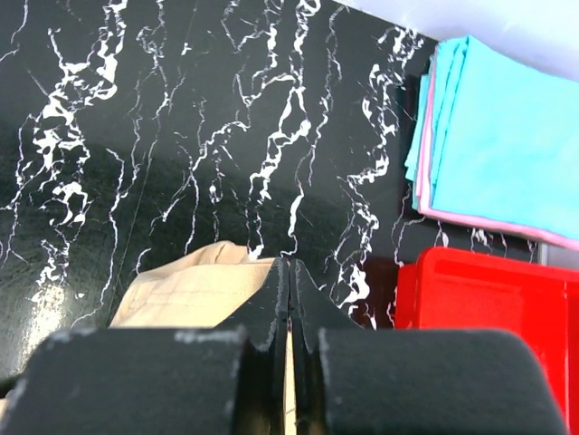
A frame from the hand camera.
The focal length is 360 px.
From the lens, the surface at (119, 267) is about 0.345 meters away.
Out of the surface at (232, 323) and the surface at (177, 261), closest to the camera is the surface at (232, 323).
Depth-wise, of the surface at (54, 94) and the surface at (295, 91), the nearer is the surface at (54, 94).
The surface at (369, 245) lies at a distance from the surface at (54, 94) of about 0.370 meters.
